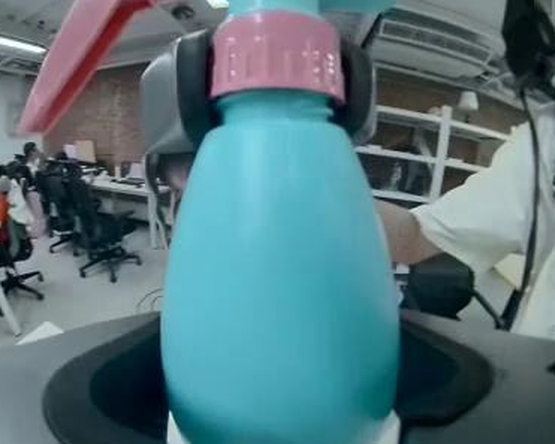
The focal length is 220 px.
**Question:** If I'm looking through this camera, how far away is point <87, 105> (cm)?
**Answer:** 298.2

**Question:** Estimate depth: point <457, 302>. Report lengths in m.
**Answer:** 1.186

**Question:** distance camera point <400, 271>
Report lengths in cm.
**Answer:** 258.2

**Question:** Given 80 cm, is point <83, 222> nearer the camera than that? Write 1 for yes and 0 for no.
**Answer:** 0

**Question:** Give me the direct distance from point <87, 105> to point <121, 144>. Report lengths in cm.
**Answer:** 114.5

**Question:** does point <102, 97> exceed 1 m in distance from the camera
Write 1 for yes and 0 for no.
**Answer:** 1

